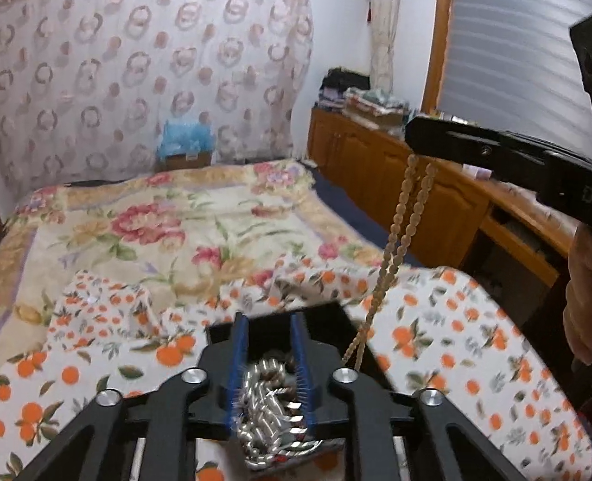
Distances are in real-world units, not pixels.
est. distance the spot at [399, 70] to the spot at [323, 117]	0.72 m
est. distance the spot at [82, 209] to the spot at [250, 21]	1.59 m
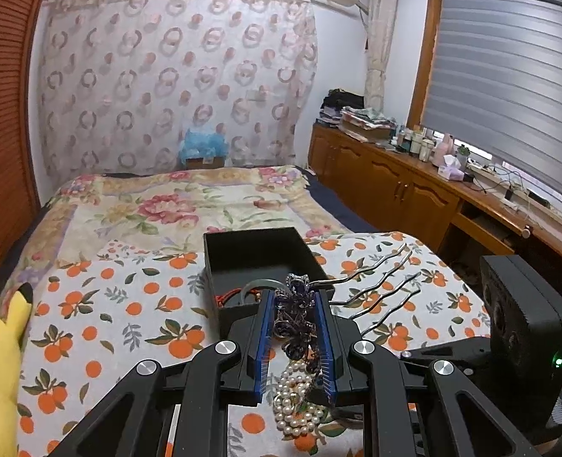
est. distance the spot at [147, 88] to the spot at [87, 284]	1.85 m
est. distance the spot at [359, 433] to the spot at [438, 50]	2.31 m
